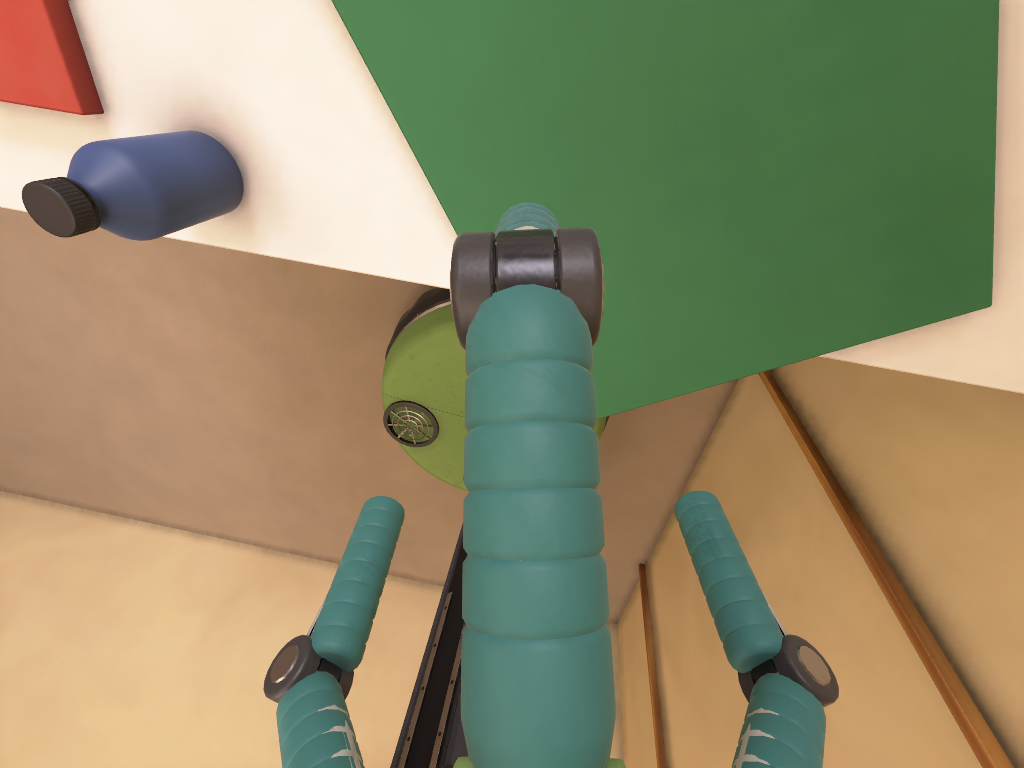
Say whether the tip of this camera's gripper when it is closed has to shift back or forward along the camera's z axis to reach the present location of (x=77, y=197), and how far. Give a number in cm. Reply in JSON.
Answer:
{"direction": "forward", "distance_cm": 10.5}

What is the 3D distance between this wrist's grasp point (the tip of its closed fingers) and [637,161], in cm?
21.9

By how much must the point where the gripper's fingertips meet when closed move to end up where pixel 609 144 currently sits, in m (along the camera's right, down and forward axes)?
(0.052, -0.159, 0.141)

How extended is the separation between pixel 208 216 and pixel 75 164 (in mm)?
71

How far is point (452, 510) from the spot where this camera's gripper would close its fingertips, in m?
1.55

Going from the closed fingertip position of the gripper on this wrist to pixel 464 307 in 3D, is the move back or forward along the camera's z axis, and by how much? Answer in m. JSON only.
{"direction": "back", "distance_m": 0.084}

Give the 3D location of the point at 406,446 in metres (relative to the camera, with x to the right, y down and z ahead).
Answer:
(-0.263, 0.156, 1.132)

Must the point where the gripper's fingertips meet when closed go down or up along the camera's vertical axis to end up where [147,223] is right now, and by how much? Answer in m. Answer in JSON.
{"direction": "up", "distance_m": 0.110}

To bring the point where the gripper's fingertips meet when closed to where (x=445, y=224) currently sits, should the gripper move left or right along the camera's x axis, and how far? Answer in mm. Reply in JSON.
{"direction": "left", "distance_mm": 55}

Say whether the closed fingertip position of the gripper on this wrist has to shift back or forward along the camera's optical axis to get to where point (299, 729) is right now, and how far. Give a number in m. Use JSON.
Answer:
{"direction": "back", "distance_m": 0.040}

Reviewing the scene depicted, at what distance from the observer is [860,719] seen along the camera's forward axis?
1.975 ft

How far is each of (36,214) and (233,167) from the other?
4.61 inches

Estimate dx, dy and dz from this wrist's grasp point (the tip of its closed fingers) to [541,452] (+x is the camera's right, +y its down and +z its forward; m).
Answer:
(-0.004, -0.009, -0.092)

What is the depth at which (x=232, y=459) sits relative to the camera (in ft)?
5.34

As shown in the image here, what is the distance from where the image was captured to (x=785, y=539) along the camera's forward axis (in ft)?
2.75

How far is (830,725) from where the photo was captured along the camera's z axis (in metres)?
0.65

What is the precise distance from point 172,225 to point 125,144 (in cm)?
4.6

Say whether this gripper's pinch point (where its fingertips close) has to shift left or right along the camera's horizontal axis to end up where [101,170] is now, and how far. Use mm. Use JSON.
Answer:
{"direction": "left", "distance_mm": 232}

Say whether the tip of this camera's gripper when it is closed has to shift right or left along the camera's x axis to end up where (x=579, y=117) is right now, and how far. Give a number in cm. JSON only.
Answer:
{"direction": "right", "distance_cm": 3.3}

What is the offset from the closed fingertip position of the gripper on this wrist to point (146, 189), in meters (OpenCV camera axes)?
(-0.217, -0.127, 0.129)
